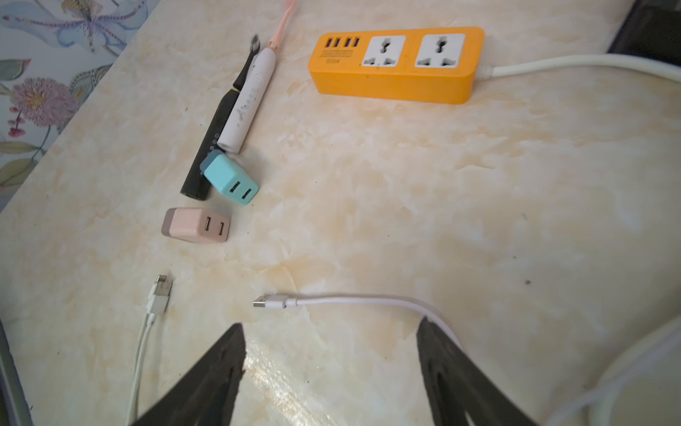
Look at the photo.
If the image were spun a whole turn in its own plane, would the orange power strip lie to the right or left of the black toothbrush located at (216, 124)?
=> right
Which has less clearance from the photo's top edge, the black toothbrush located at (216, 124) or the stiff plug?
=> the black toothbrush
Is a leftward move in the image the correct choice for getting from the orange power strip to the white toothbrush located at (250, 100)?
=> yes
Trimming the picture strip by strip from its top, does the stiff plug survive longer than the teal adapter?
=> yes
